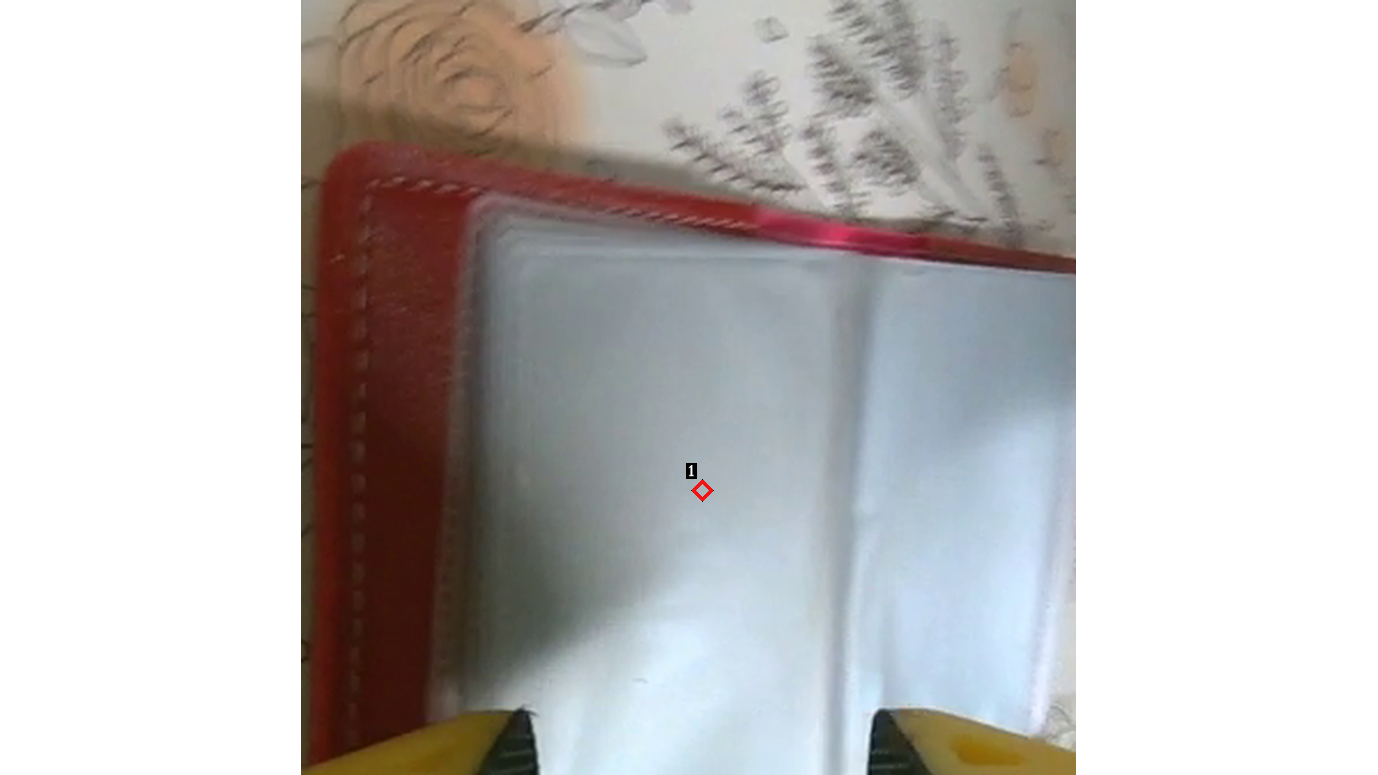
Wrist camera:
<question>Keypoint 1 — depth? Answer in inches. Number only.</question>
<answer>4.5</answer>
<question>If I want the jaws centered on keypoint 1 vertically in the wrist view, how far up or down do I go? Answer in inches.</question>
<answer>up 0.6</answer>
